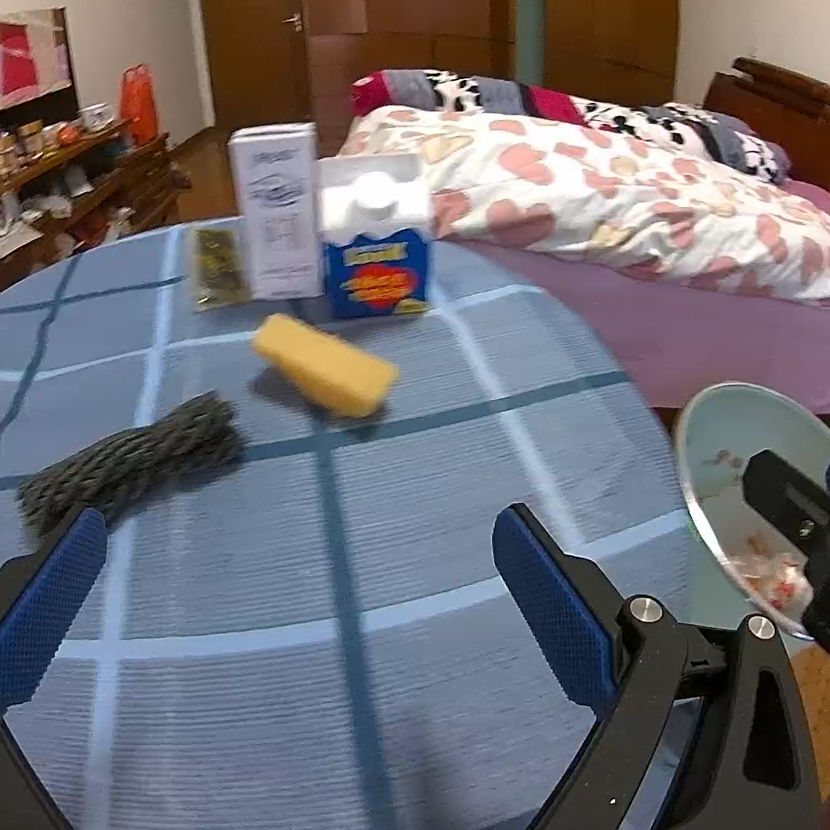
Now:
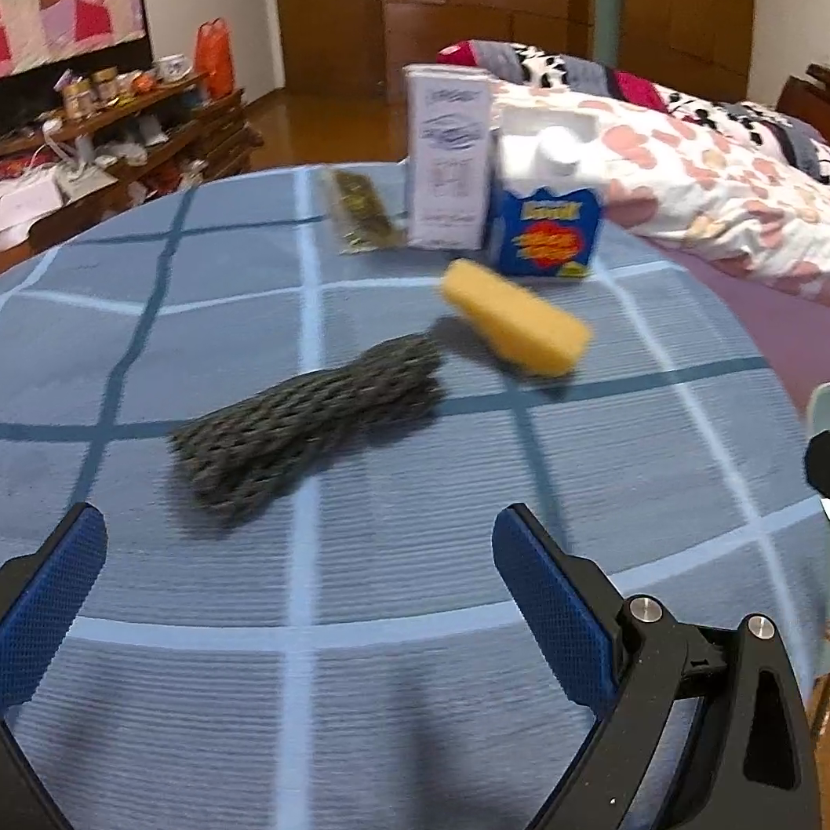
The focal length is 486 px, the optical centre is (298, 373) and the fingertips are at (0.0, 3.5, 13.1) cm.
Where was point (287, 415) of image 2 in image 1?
[95, 468]
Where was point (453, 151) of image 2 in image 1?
[281, 208]
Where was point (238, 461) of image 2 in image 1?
[58, 507]
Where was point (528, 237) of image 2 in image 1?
[356, 281]
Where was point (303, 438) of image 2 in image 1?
[112, 487]
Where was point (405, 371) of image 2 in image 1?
[194, 427]
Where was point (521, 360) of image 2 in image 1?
[329, 404]
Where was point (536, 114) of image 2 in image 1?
[355, 163]
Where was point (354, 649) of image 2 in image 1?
[151, 661]
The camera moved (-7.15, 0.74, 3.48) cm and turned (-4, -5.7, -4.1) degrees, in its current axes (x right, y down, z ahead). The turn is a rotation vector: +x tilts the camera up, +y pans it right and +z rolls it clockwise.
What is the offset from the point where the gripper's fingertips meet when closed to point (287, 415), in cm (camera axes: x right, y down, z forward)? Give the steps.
Match in image 1: (95, 468)
Lens distortion: too large to triangulate
Depth ≈ 19.0 cm
Right of the camera = (x - centre x) × depth / focal length = (287 - 298) × 19.0 / 486 = -0.4 cm
Down from the camera = (y - centre y) × depth / focal length = (415 - 373) × 19.0 / 486 = 1.6 cm
Offset = (right, down, depth) - fingertips = (-0.4, 1.6, 19.0) - (0.0, 3.5, 13.1) = (-0.4, -1.9, 5.9) cm
Between the fingers? no
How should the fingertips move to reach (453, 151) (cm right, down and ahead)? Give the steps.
Match in image 1: (281, 208)
Lens distortion: too large to triangulate
Depth ≈ 28.0 cm
Right of the camera ≈ 10.1 cm
Down from the camera ≈ -14.4 cm
Offset = (right, down, depth) - fingertips = (10.1, -14.4, 28.0) - (0.0, 3.5, 13.1) = (10.1, -17.9, 14.9) cm
Between the fingers? no
